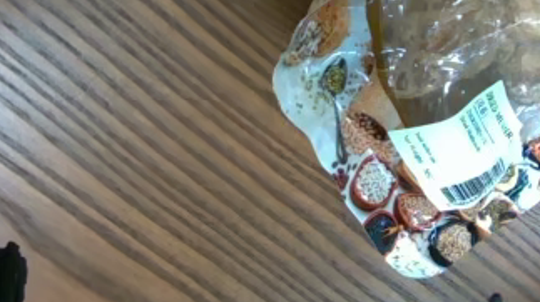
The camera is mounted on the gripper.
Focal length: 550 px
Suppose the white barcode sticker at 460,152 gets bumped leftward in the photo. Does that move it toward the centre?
yes
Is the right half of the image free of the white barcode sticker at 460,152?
no
